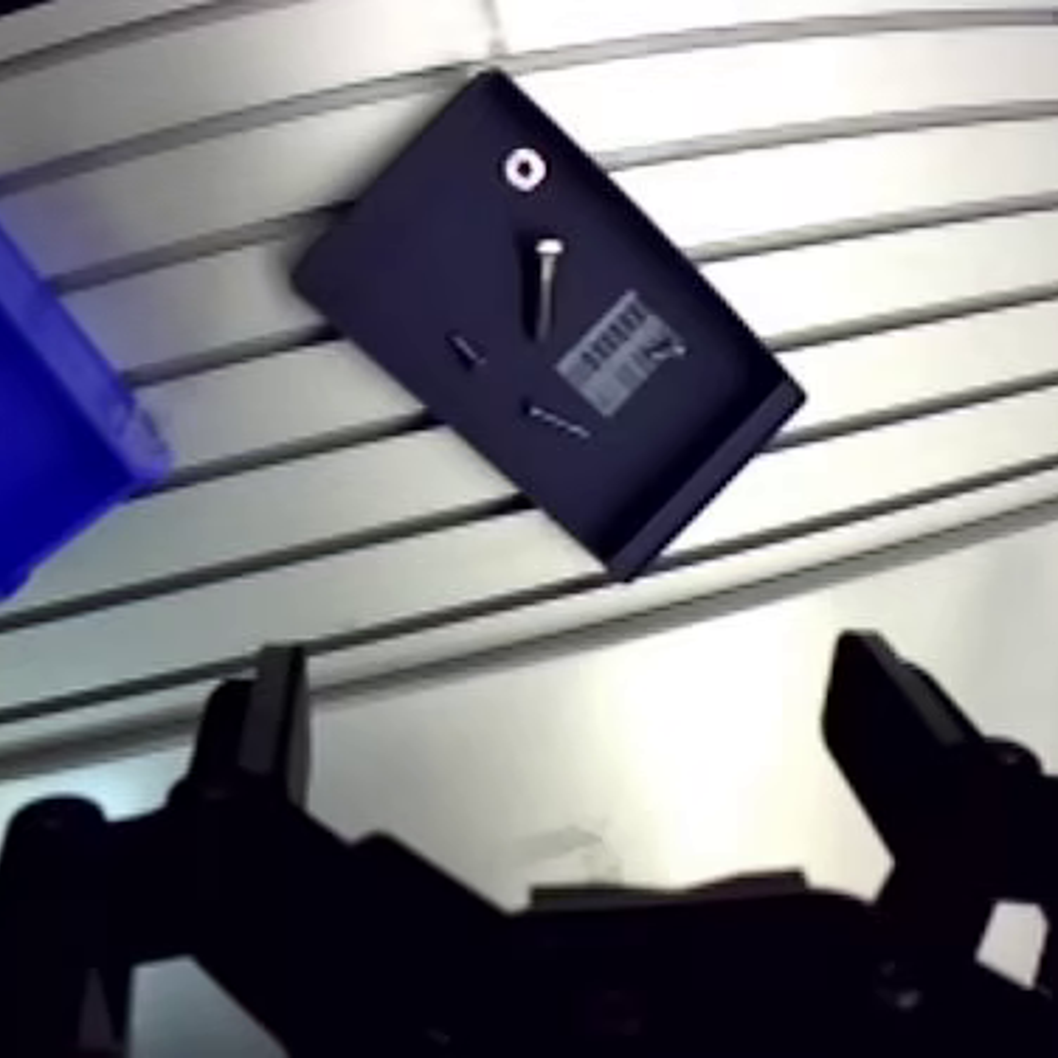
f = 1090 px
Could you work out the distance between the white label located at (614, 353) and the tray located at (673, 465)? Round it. 6 centimeters
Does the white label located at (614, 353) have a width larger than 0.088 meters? no
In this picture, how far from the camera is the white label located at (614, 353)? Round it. 48 centimeters
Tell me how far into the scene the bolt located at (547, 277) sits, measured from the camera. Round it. 45 centimeters
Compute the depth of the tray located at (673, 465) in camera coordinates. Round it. 50 centimeters
